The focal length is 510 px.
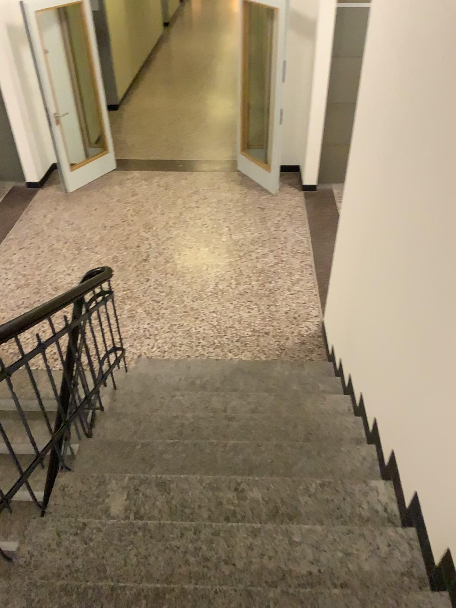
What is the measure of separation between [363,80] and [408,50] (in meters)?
0.83

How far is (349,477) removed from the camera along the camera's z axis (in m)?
2.38

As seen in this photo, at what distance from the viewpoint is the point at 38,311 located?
2.19 meters

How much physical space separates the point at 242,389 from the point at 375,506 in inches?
58.0

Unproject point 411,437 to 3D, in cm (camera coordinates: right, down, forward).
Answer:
(74, 56, 204)

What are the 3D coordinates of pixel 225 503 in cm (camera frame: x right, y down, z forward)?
(-1, 90, 220)

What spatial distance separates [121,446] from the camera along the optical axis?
2.69m

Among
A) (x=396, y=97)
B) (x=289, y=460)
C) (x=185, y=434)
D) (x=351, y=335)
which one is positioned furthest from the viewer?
(x=351, y=335)

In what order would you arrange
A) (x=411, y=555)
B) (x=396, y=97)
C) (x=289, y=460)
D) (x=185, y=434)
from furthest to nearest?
(x=185, y=434), (x=289, y=460), (x=396, y=97), (x=411, y=555)

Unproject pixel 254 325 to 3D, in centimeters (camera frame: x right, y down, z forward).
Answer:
(25, 25, 459)

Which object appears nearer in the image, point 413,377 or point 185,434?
point 413,377

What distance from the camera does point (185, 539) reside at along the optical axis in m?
1.99

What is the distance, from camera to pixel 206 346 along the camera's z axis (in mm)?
4359

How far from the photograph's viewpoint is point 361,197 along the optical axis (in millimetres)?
3070

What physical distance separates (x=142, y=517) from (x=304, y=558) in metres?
0.67

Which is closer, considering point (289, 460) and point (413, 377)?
point (413, 377)

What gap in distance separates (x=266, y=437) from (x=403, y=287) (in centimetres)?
116

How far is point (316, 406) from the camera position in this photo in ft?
10.7

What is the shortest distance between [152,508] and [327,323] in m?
2.29

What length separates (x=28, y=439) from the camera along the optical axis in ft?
7.40

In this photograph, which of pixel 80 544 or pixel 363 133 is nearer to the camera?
pixel 80 544

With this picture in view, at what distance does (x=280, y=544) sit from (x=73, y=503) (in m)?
0.92

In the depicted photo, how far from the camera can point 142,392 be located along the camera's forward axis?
347cm
